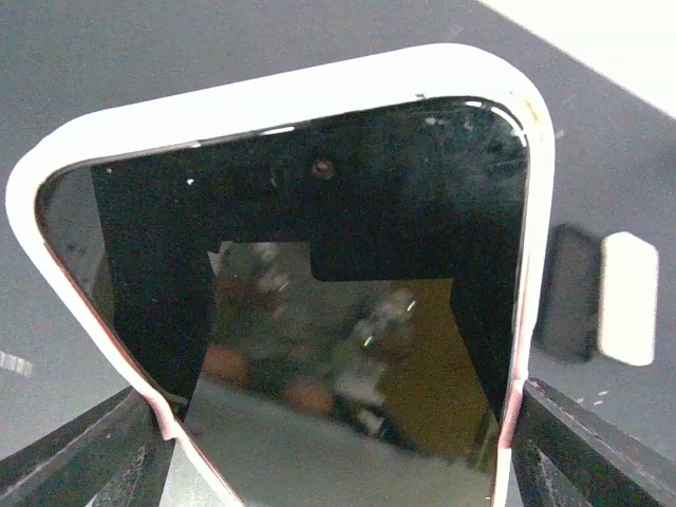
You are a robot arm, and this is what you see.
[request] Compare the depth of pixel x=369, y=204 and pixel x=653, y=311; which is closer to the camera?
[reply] Should be pixel x=369, y=204.
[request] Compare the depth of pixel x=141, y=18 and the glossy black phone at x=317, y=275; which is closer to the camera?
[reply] Should be the glossy black phone at x=317, y=275.
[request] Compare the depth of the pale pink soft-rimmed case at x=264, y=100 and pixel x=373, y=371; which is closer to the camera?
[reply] Should be the pale pink soft-rimmed case at x=264, y=100.
